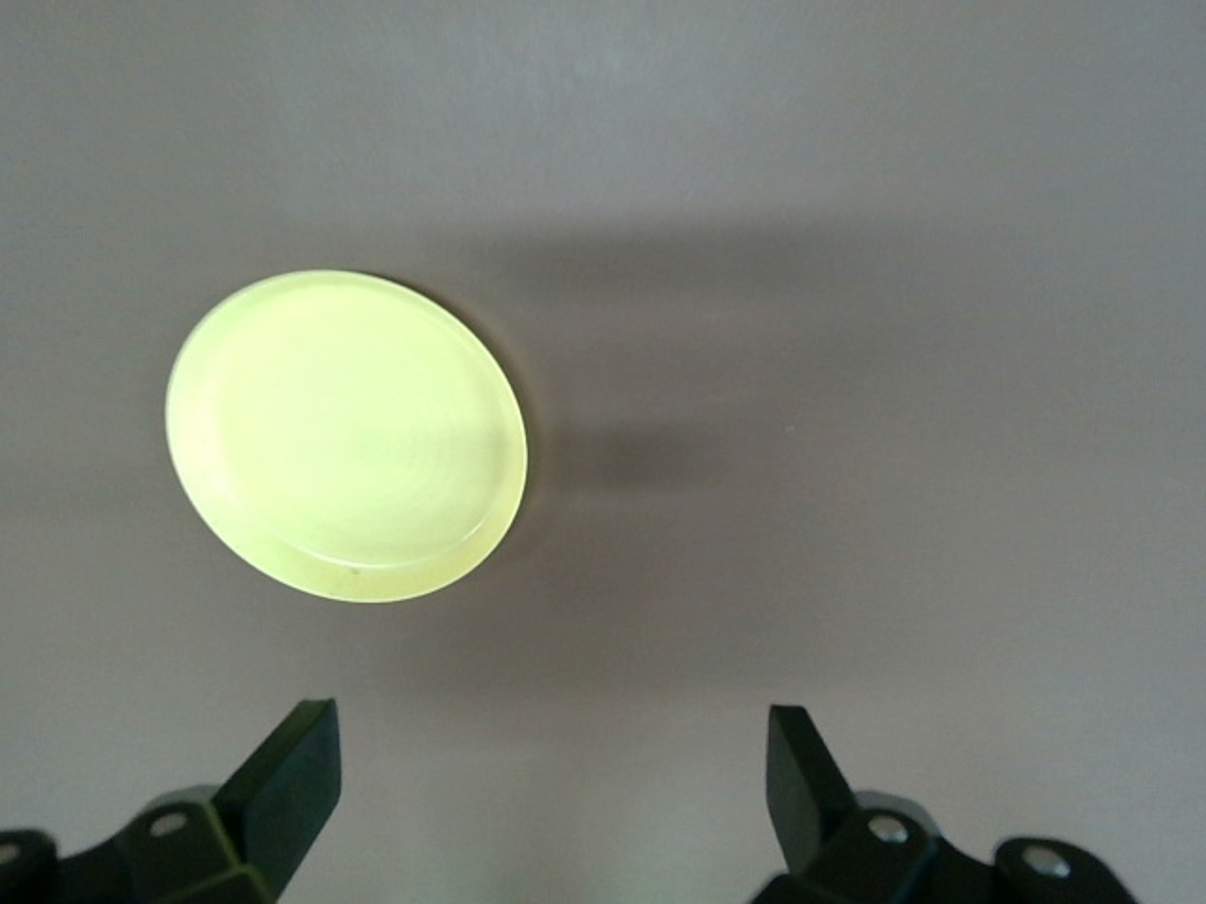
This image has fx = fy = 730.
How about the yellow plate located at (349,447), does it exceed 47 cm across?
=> No
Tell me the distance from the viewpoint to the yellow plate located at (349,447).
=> 39.5 cm
